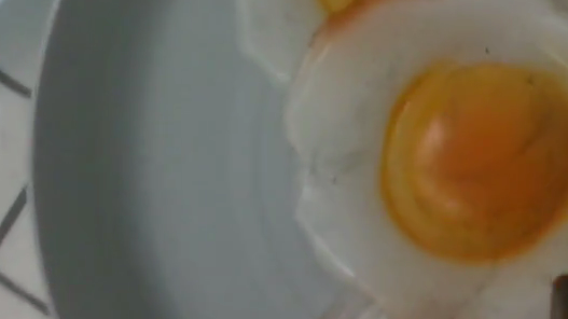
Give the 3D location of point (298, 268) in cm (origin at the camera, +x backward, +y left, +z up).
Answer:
(-21.5, -0.3, -2.4)

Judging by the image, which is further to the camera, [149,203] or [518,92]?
[149,203]

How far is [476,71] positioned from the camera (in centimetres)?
18.4

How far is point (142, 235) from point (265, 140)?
1.35 inches

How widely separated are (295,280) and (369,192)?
3.4cm

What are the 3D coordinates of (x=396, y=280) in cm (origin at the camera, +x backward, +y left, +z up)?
(-19.5, -2.2, -2.4)

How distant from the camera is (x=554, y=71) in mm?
184

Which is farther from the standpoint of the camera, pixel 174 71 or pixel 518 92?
pixel 174 71

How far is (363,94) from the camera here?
0.188 m

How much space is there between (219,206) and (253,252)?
13 mm

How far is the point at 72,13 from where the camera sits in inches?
7.81

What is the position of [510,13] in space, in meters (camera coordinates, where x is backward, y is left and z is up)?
(-0.185, -0.044, 0.028)

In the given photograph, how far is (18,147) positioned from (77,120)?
0.93 inches

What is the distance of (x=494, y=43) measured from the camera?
18.5 cm

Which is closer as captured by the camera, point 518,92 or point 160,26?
point 518,92

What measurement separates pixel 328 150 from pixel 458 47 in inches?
1.28

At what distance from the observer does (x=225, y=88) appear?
0.693ft

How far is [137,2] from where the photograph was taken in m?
0.206

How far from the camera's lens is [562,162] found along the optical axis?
18.3 centimetres

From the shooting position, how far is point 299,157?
7.70 inches
